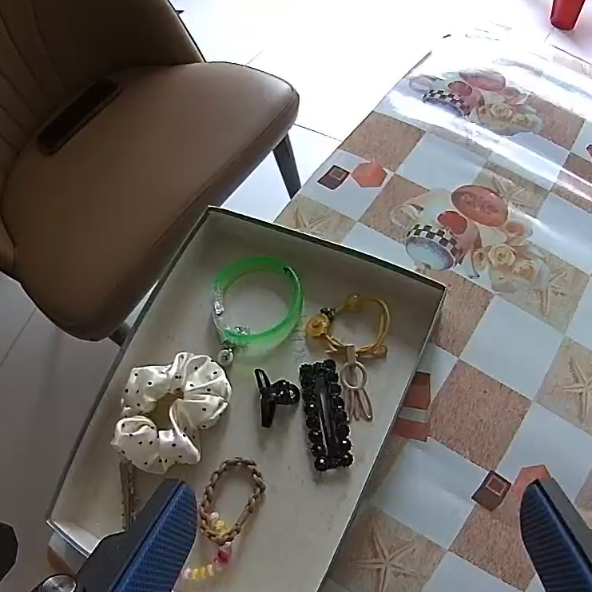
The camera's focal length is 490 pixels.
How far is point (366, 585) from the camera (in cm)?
32.3
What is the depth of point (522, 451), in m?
0.35
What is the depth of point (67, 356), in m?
1.02
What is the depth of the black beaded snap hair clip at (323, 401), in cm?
36.5
